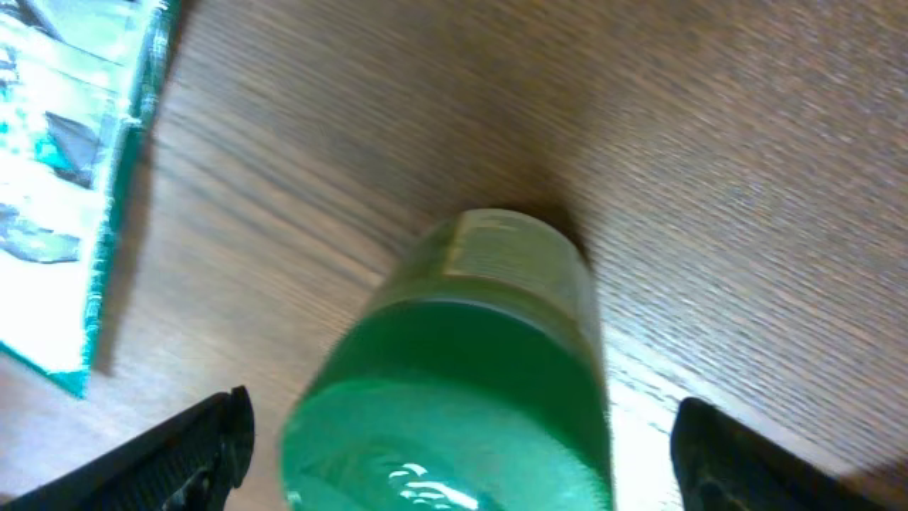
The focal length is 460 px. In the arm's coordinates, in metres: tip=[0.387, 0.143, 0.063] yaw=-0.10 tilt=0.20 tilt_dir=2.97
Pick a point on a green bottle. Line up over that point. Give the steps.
Green bottle: pixel (449, 418)
Where the gripper would land: (448, 422)
Offset right in the image ≈ 0.003 m
Offset up in the image ≈ 0.016 m
Image right, in the arm's axes = (cos(yaw), sin(yaw)) = (cos(-0.10), sin(-0.10)) = (0.995, -0.100)
Image up, in the arm's axes = (-sin(yaw), cos(yaw)) = (0.100, 0.995)
Move = offset right * image right + offset up * image up = 0.003 * (0.995, -0.100) + 0.016 * (0.100, 0.995) = (0.005, 0.016) m
Target = tip + move = (0.387, 0.143) + (0.005, 0.016) = (0.392, 0.159) m
Distance to move = sqrt(0.005^2 + 0.016^2) = 0.017 m
Lined up to begin with (within 0.02 m)? 0.017 < 0.02, so yes
